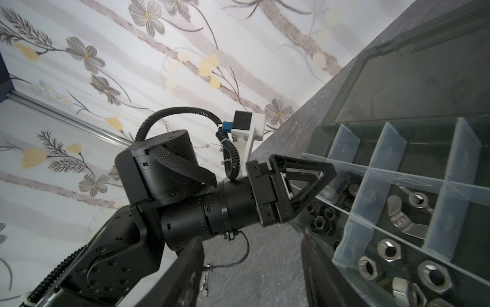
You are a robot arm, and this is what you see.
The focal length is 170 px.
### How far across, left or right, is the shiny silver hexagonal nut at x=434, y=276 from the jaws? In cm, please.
18.5 to the right

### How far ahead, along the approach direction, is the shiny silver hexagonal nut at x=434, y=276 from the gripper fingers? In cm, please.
3.7

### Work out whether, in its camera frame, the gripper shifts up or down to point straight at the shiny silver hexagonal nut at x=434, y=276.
down

